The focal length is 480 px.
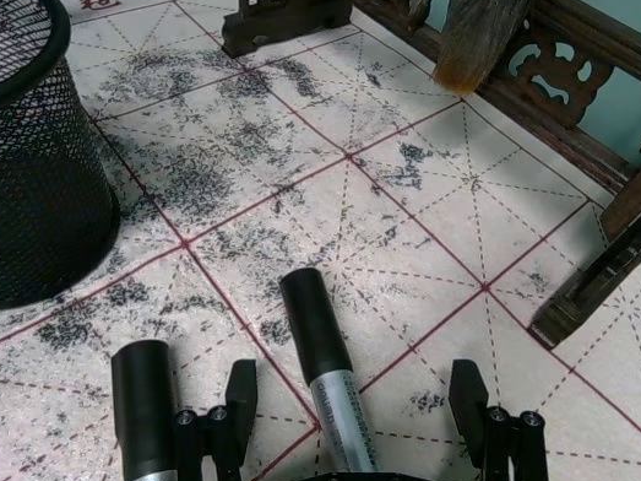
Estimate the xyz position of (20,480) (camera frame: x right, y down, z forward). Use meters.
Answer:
(-0.100, 0.080, 0.165)

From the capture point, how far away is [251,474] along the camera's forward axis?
0.174 m

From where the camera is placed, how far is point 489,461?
0.134 metres

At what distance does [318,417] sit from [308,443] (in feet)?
0.033

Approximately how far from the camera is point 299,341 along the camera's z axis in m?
0.191

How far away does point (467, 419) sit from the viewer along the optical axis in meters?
0.151

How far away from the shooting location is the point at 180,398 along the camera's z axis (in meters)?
0.186

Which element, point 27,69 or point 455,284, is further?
point 455,284

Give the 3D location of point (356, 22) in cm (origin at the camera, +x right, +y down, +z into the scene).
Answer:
(2.7, -16.7, 36.1)

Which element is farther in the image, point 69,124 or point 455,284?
point 455,284

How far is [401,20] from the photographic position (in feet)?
0.827

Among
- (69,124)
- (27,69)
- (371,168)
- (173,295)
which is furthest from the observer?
(371,168)

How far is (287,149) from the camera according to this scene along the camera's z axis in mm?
271

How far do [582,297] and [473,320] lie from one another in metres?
0.046

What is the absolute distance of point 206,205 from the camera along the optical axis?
0.241 meters

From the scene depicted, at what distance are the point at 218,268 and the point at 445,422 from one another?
116mm

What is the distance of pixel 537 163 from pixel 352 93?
4.83 inches

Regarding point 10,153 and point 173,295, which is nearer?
point 10,153

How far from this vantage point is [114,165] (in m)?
0.251

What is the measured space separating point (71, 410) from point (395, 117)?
22.8 centimetres

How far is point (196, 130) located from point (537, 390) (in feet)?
0.709

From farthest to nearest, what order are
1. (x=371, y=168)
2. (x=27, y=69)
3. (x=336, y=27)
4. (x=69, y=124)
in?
(x=336, y=27) → (x=371, y=168) → (x=69, y=124) → (x=27, y=69)

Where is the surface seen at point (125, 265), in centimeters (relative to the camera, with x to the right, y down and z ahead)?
(-8.7, 1.1, 21.7)
